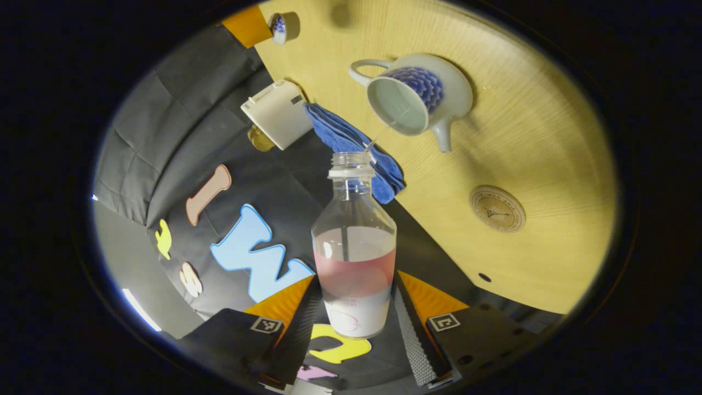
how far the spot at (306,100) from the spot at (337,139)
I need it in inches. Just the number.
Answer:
6.6
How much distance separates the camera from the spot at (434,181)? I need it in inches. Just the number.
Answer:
11.4
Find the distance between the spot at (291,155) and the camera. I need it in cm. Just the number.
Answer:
52.3
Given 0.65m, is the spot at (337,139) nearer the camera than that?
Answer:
Yep.
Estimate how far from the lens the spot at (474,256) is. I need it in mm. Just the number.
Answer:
355
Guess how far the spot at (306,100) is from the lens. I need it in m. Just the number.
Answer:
0.395
